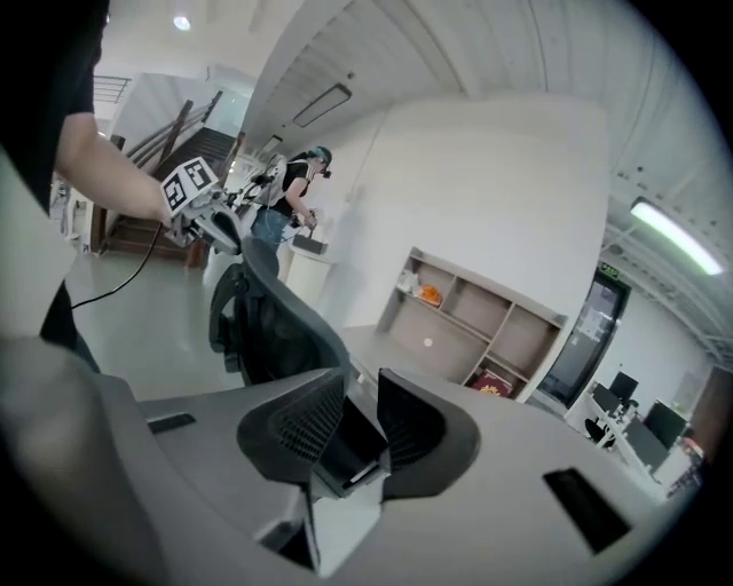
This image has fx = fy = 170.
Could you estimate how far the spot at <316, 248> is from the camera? 45.0 in
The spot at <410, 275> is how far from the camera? 41.0 in
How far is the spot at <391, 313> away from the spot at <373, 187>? 44.4 in
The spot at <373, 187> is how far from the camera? 56.9 in
